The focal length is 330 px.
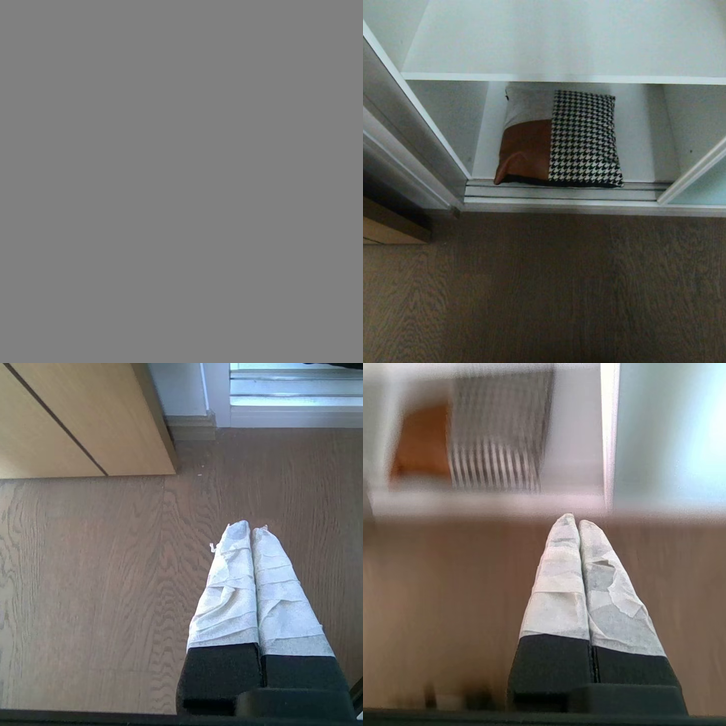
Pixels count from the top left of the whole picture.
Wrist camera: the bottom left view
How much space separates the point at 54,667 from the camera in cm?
69.4

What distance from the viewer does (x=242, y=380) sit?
0.706 m

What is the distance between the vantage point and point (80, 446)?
63.2 centimetres

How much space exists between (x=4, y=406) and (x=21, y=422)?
4.1 cm

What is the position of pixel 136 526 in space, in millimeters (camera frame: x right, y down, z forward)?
(-98, -39, 739)

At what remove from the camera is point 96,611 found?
0.708 m

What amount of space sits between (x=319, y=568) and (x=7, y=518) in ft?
2.300

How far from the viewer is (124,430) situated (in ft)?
1.869

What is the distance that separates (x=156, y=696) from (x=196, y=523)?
362 mm

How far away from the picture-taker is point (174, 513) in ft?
2.407

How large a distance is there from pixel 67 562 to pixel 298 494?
52.6 cm

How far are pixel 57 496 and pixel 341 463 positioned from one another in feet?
2.123

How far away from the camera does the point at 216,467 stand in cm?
74.5

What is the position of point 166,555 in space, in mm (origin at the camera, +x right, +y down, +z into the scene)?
(-31, 23, 714)

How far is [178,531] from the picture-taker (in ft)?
2.370

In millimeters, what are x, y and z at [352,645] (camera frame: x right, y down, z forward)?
(340, 201, 617)

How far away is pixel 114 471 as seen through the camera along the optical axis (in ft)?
2.394

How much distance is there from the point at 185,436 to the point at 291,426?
246mm
